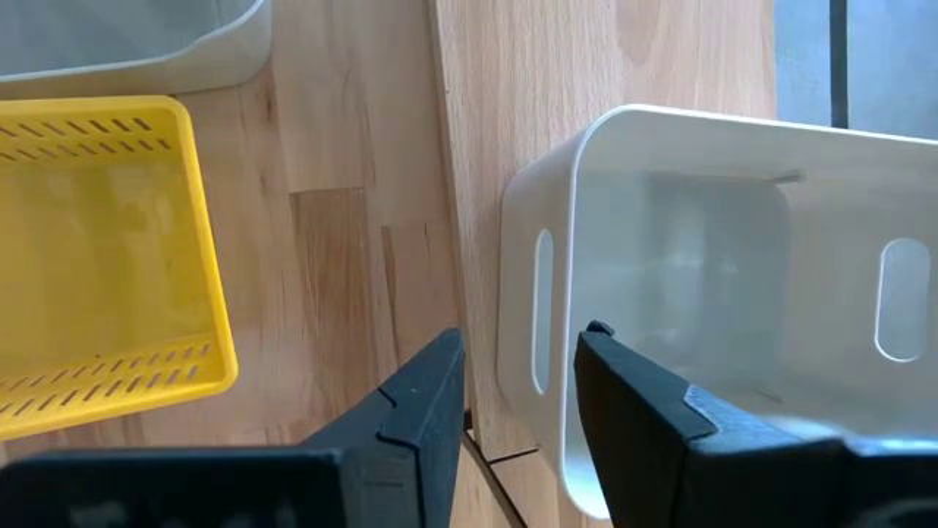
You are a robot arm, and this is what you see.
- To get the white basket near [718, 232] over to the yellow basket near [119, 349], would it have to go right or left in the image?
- Left.
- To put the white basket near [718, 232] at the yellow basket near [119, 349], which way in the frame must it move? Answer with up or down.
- Down.
